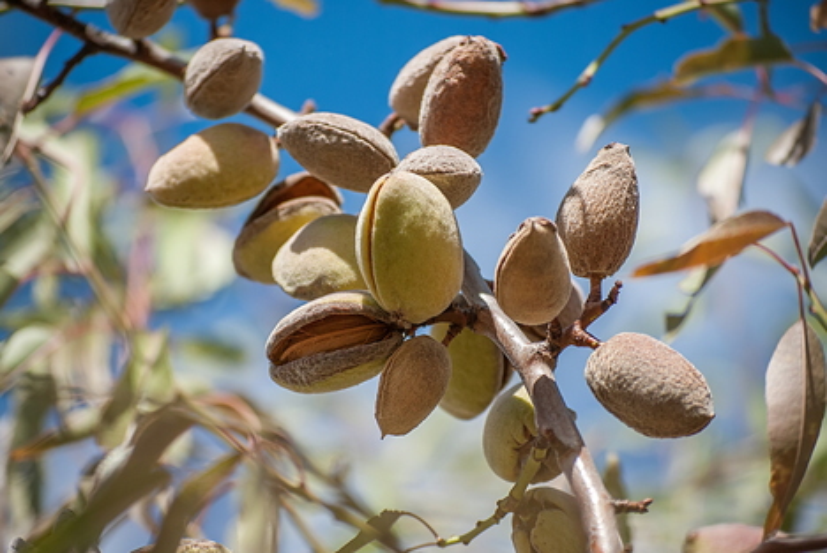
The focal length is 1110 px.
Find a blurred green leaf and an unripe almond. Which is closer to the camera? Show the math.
Blurred green leaf: at (732, 57), depth ≈ 40.1 cm
Unripe almond: at (409, 248), depth ≈ 26.4 cm
Compare the depths: 26.4 < 40.1
Answer: unripe almond
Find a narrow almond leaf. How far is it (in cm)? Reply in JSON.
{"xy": [718, 242], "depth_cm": 32.4}
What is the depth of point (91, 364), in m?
0.493
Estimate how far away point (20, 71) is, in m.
0.365
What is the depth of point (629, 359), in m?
0.257
